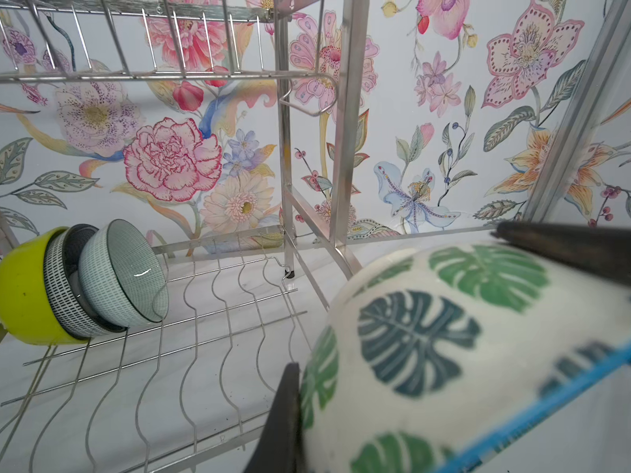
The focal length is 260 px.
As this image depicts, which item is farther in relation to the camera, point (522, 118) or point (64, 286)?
point (522, 118)

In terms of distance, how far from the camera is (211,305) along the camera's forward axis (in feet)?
1.27

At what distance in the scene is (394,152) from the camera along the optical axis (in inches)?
20.56

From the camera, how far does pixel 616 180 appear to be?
1.625 feet

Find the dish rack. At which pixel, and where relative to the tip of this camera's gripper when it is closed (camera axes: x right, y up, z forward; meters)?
[283, 164], offset (-0.039, 0.138, 0.252)

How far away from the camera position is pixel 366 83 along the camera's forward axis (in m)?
0.45

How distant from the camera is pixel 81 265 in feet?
0.77

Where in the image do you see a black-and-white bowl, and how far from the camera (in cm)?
(56,282), 21.9 cm

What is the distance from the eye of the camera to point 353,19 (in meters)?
0.16

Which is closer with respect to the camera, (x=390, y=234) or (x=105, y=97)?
(x=105, y=97)

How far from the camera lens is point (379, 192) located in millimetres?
556

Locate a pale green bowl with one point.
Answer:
(118, 278)

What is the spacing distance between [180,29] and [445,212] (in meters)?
0.59

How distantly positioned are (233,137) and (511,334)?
47.0cm

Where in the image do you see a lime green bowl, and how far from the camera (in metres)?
(21, 302), 0.213 metres

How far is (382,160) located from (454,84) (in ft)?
0.56

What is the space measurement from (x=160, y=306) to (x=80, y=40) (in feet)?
1.17

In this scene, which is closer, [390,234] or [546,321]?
[546,321]

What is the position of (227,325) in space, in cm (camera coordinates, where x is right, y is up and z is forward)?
(-11.8, -11.1, 35.5)

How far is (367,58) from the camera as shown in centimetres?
43.4

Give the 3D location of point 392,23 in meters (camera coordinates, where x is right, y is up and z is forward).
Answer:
(0.122, 0.315, 0.415)
